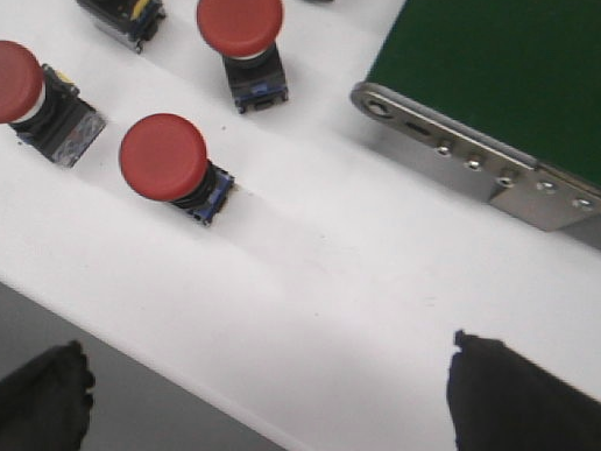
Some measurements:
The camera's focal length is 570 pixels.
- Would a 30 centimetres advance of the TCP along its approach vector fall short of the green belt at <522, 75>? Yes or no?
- no
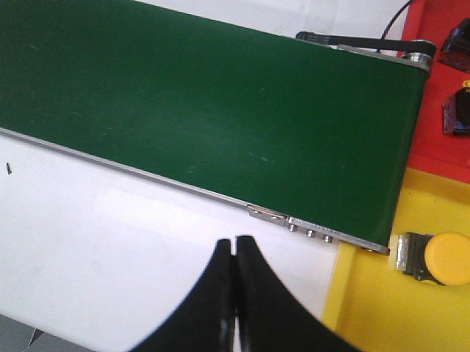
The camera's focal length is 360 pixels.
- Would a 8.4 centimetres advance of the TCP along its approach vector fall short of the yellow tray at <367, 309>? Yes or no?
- yes
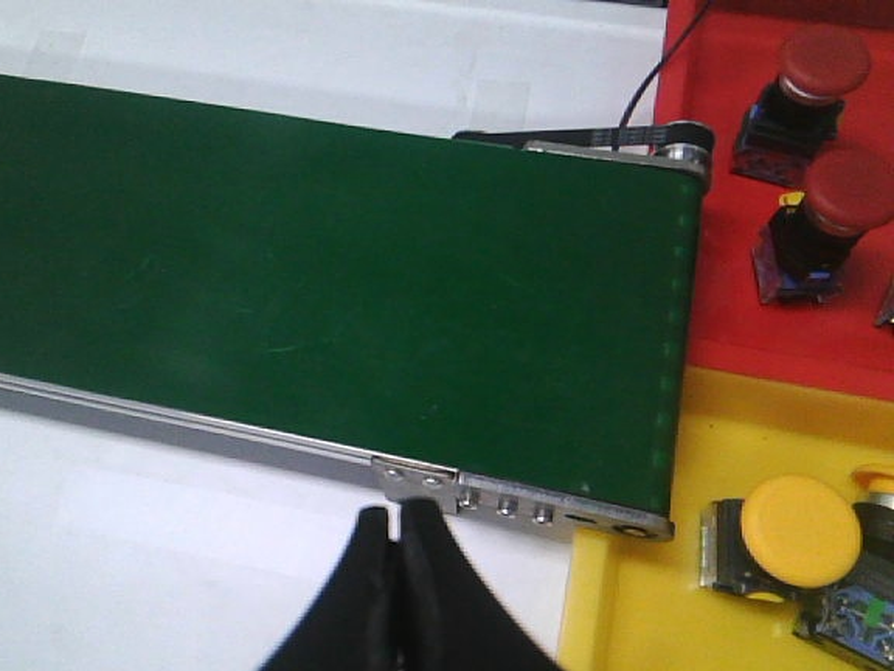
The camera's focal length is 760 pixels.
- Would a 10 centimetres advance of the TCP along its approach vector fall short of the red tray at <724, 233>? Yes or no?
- yes
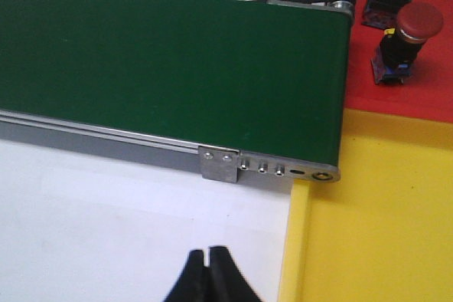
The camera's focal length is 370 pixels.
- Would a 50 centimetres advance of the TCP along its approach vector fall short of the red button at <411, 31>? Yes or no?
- no
